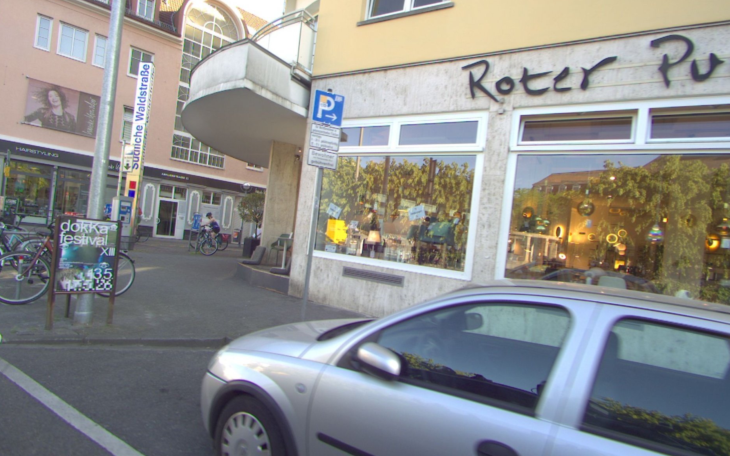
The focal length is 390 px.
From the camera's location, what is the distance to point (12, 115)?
59.2 ft

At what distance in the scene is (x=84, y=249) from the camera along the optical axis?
458 cm

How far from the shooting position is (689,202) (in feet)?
29.6

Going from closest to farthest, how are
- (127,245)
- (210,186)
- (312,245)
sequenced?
(127,245) < (312,245) < (210,186)

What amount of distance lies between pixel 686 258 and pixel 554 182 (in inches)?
129

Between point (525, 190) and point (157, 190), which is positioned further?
point (157, 190)

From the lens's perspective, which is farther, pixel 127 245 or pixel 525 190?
pixel 525 190

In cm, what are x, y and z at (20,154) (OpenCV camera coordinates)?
(-1619, -334, 1819)

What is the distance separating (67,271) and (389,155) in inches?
193

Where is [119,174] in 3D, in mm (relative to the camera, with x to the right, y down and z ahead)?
(-6847, -1430, 10783)

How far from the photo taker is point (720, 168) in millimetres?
8817

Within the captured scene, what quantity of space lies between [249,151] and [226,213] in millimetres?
13109

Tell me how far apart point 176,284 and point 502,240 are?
6448 mm

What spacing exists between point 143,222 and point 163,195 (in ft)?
17.8

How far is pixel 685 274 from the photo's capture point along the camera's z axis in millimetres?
8956

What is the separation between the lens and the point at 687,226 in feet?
29.6

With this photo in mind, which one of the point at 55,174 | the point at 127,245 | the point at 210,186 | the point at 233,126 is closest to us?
the point at 127,245

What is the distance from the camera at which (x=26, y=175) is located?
18634 mm

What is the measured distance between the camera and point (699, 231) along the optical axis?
887cm

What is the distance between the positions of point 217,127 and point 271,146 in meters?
1.54

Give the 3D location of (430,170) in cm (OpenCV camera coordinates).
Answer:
(231, -197, 1372)

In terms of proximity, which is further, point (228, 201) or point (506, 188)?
point (228, 201)

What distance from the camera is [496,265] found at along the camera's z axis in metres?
5.85
